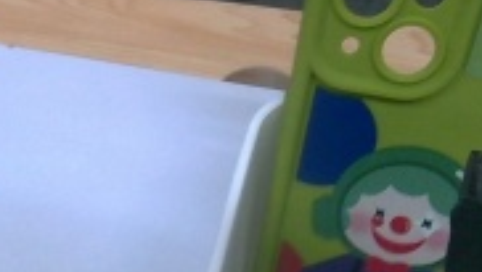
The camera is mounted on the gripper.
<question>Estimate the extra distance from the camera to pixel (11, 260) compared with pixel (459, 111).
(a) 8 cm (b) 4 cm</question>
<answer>a</answer>
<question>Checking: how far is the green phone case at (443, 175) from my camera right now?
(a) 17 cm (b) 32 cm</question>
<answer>a</answer>
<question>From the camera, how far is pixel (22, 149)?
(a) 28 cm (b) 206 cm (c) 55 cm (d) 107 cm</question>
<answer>a</answer>
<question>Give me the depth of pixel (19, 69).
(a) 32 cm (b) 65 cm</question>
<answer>a</answer>
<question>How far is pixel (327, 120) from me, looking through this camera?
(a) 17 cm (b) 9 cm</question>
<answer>a</answer>
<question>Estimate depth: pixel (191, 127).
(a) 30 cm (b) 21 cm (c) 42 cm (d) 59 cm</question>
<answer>a</answer>
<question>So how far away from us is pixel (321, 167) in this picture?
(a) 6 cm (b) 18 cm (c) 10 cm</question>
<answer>b</answer>
